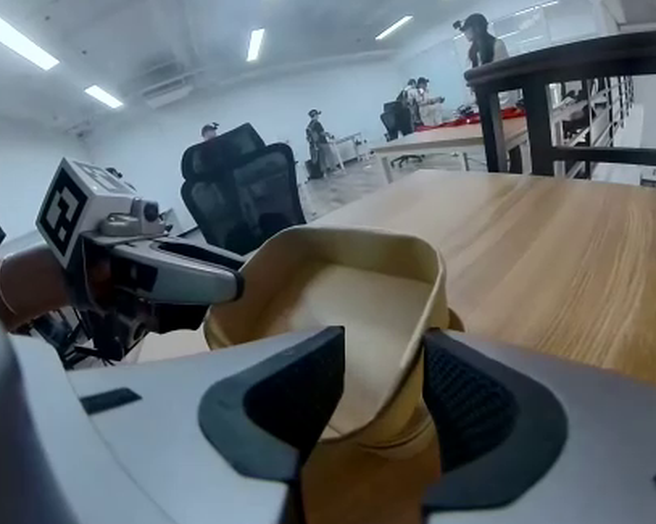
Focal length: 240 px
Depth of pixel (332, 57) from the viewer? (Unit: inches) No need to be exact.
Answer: 184 inches, roughly.
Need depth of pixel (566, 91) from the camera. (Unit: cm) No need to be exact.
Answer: Maybe 140 centimeters.
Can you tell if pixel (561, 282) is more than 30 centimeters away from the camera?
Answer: No.
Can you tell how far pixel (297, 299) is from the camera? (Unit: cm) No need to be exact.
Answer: Pixel (297, 299) sits about 19 centimeters away.
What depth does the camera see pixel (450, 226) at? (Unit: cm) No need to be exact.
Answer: It's 36 centimeters away.
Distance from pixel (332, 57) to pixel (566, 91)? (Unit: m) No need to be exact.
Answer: It comes to 5.22 meters.
